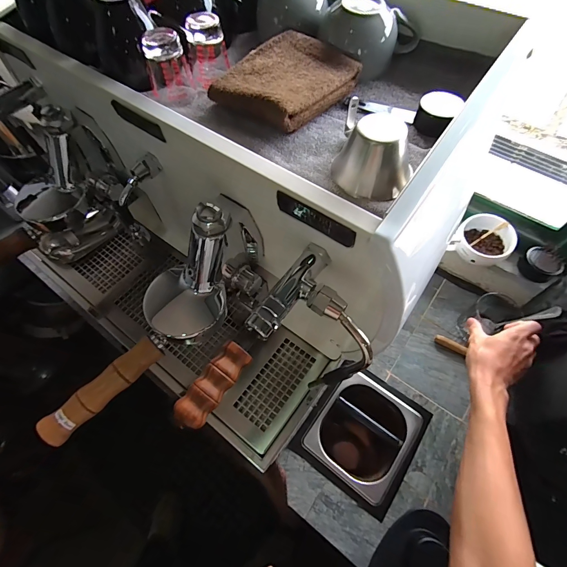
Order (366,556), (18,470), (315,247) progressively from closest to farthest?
1. (315,247)
2. (366,556)
3. (18,470)

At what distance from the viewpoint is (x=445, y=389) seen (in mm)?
627

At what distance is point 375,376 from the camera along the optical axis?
64.0cm

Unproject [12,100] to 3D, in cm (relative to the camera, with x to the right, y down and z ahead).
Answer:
(-38.9, -26.2, 45.9)

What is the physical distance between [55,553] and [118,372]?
1.345 meters

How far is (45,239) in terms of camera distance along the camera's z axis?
56.9cm

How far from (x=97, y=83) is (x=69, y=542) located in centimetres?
156.1

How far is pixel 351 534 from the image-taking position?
1.705 feet

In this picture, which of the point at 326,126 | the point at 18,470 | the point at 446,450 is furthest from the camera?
the point at 18,470

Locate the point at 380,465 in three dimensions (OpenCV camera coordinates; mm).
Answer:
(190, 356, 626)

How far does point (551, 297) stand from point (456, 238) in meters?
0.188

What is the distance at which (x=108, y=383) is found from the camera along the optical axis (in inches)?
13.98

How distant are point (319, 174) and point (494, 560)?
1.435 ft

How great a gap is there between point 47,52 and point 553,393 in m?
0.872

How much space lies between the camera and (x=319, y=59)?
1.165 feet

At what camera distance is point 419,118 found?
1.075 feet

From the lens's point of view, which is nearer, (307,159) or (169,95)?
(307,159)

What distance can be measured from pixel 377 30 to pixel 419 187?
23.4 centimetres

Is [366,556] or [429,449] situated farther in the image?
[429,449]

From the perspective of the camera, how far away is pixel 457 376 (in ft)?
2.087

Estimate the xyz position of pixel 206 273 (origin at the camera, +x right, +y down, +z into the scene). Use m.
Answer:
(-0.086, -0.012, 0.358)

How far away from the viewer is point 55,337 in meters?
1.281

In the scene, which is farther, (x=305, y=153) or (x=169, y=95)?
(x=169, y=95)
